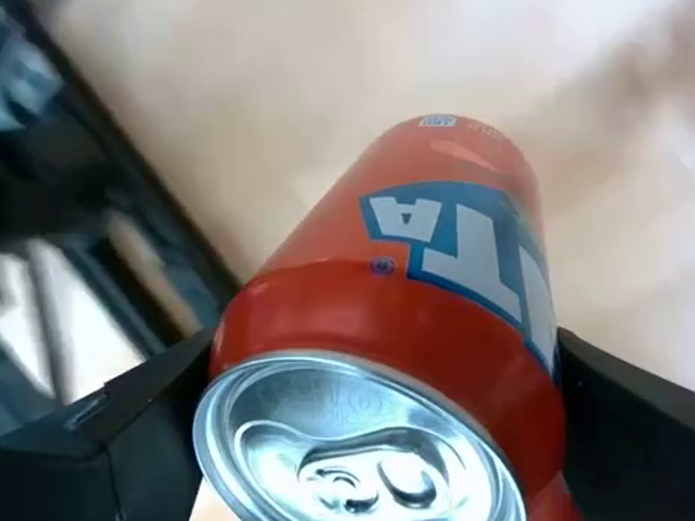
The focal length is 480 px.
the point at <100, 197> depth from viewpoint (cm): 23.5
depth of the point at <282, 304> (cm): 7.4
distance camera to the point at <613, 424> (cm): 7.6
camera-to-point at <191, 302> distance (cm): 24.7
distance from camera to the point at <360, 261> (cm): 7.5
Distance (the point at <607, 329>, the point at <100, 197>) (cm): 25.3
